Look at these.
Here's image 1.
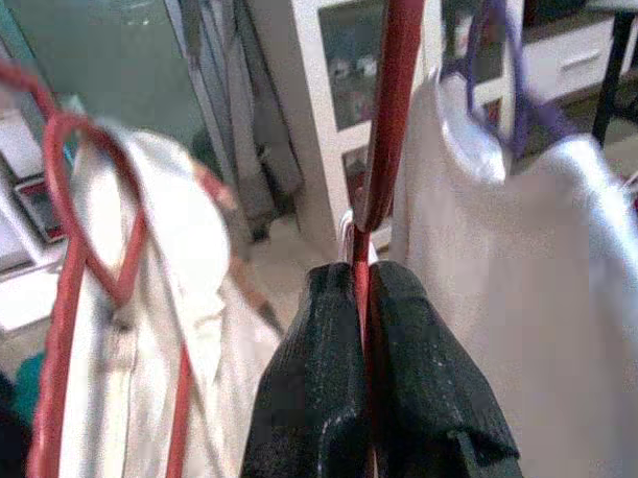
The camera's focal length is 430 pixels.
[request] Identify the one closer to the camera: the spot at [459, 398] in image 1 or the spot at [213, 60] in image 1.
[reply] the spot at [459, 398] in image 1
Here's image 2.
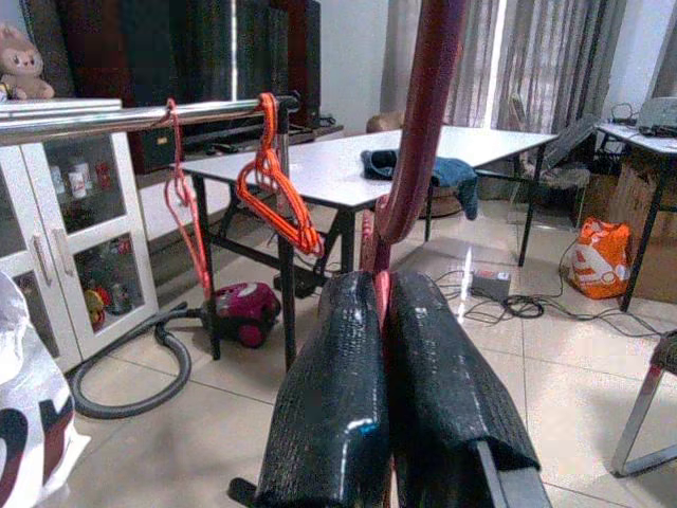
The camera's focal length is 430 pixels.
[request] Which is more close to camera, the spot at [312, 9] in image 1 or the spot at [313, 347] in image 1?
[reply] the spot at [313, 347] in image 1
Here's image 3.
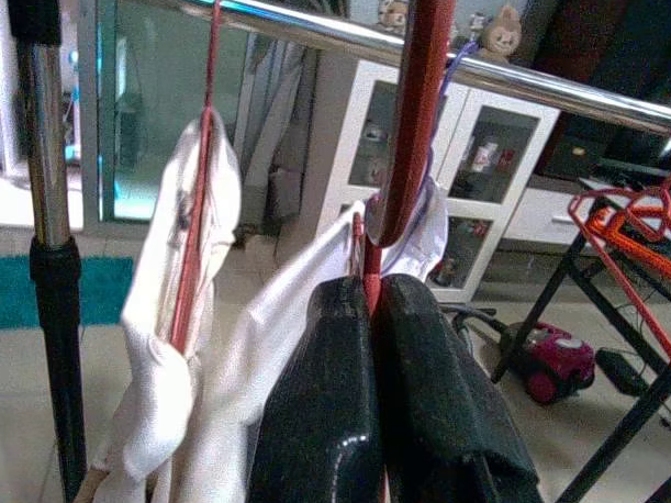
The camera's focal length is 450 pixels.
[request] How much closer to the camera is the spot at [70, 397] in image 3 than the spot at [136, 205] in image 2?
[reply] 939 mm
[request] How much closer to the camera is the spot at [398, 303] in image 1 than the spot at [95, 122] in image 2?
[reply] 323 mm
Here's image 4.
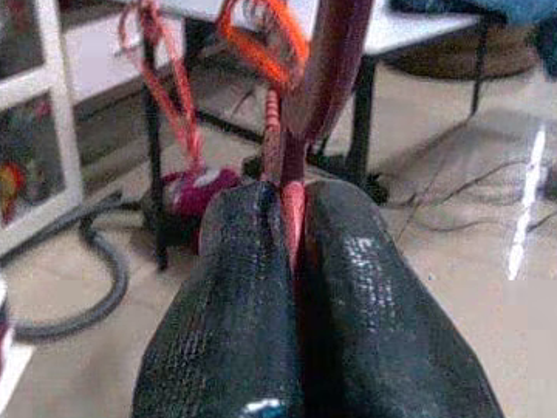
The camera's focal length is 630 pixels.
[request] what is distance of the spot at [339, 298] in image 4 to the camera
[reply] roughly 71 mm
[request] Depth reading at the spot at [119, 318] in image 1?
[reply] roughly 224 mm
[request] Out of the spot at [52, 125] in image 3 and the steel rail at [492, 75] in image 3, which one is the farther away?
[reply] the spot at [52, 125] in image 3
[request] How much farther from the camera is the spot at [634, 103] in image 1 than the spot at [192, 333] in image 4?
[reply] 823 mm
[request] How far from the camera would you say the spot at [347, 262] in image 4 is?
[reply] roughly 74 mm
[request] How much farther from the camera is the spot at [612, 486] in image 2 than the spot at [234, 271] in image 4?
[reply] 965 mm
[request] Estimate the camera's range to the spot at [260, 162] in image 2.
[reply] roughly 619 mm
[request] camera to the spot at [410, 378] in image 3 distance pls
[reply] roughly 65 mm
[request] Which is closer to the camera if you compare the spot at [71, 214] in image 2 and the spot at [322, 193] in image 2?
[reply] the spot at [322, 193] in image 2
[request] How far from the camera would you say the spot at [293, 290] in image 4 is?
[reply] roughly 78 mm
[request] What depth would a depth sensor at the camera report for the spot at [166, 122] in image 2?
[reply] roughly 461 mm
